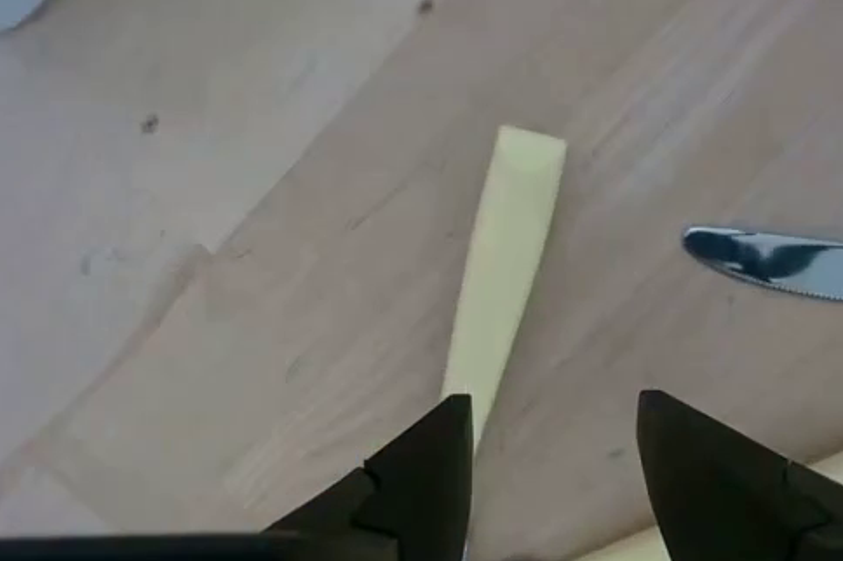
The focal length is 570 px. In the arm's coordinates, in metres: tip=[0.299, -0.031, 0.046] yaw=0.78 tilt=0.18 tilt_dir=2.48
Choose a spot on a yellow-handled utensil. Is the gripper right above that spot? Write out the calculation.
Yellow-handled utensil: pixel (502, 269)
Where the gripper would land: (540, 353)
Error right in the image ~ -0.010 m
Error up in the image ~ 0.024 m
Image right, in the arm's axes = (cos(yaw), sin(yaw)) = (cos(0.78), sin(0.78)) = (0.711, 0.703)
Image up, in the arm's axes = (-sin(yaw), cos(yaw)) = (-0.703, 0.711)
Move = error right * image right + error up * image up = -0.010 * (0.711, 0.703) + 0.024 * (-0.703, 0.711) = (-0.024, 0.010) m
New position = tip + move = (0.299, -0.031) + (-0.024, 0.010) = (0.275, -0.021) m
Length of the move = sqrt((-0.024)**2 + 0.010**2) = 0.026 m
Lined up (within 0.02 m)? 0.026 >= 0.02, so no
